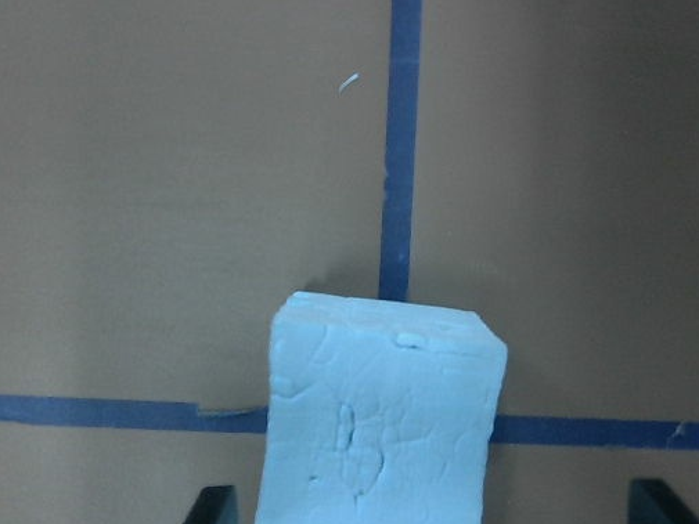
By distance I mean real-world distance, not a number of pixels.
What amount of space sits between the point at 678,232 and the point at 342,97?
12.0 centimetres

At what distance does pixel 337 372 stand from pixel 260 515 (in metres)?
0.04

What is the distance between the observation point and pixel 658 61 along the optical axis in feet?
0.67

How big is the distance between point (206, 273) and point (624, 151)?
0.471ft

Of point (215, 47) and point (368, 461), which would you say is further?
point (215, 47)

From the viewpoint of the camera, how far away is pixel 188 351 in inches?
8.56

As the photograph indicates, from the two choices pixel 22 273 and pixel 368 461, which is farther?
pixel 22 273

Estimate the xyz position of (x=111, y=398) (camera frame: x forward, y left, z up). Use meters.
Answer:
(0.219, 0.080, -0.046)

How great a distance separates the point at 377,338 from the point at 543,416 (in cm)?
9.0

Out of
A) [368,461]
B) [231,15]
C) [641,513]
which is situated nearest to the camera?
[641,513]

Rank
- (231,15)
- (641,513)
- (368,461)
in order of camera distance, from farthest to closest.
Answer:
(231,15), (368,461), (641,513)

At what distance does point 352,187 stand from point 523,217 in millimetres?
58

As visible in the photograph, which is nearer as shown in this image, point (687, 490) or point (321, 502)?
point (321, 502)

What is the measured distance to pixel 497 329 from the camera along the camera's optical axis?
0.21 meters

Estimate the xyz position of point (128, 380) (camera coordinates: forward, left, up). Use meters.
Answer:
(0.219, 0.074, -0.040)

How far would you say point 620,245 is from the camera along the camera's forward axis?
210 millimetres

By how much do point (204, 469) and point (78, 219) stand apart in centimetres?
9.4

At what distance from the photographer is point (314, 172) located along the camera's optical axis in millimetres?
211

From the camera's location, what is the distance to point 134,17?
0.21 metres

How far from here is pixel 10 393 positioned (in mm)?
220

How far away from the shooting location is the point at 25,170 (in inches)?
8.43

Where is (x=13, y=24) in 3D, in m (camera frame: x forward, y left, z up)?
(0.211, 0.108, 0.076)

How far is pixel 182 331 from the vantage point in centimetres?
21.7
